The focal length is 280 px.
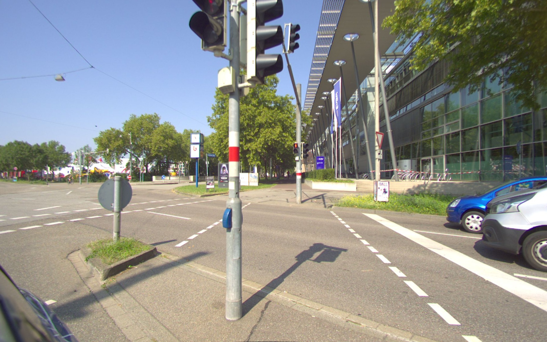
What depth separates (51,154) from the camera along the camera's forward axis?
66.7 meters

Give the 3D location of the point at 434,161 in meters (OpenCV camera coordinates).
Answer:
(17.87, -0.88, 30.83)

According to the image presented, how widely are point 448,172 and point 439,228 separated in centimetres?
1731

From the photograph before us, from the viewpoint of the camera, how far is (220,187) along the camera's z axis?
27.4 meters

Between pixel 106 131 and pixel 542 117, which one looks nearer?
pixel 542 117

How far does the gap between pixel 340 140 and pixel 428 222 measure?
18779mm

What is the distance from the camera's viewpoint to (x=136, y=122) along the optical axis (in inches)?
2880

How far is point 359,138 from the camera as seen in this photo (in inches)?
2199

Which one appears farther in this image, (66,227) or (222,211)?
(222,211)

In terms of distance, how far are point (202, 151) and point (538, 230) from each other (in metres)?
26.9

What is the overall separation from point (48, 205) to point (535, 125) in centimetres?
4241

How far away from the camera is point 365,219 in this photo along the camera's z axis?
33.1ft

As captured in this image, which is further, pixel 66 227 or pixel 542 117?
pixel 542 117

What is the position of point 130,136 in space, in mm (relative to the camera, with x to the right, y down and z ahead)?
(-33430, -7962, 68735)

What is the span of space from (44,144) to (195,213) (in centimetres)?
7601

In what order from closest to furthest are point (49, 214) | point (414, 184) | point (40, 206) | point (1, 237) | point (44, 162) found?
point (1, 237) < point (49, 214) < point (40, 206) < point (414, 184) < point (44, 162)

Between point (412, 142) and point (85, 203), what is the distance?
3490cm

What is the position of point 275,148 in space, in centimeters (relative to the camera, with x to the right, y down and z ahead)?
(88, -322, 4307)

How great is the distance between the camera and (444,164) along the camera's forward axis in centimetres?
2823

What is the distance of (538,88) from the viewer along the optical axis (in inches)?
452

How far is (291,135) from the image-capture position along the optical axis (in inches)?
1661

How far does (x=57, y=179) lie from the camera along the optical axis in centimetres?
6834

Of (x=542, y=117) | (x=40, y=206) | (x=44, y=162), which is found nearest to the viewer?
(x=40, y=206)
